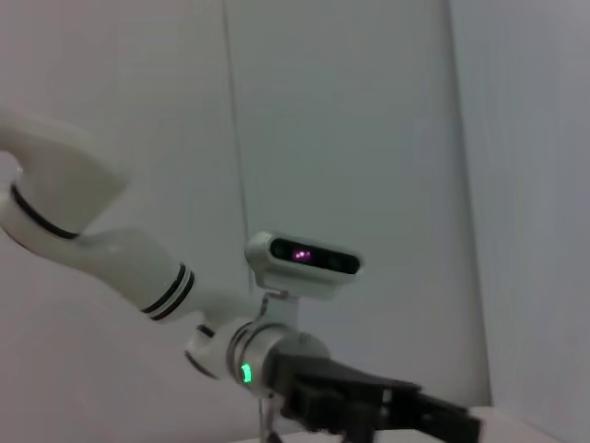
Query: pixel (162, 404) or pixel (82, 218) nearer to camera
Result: Pixel (82, 218) is closer to the camera.
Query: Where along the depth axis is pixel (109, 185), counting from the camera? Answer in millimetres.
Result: It's 395 mm away.
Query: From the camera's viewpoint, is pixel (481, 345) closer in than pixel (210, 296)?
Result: no
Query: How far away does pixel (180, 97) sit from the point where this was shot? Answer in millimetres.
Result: 733 mm, roughly.
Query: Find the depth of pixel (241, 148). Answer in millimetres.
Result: The camera is 753 mm from pixel (241, 148).
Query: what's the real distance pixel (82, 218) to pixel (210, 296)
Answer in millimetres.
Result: approx 113 mm
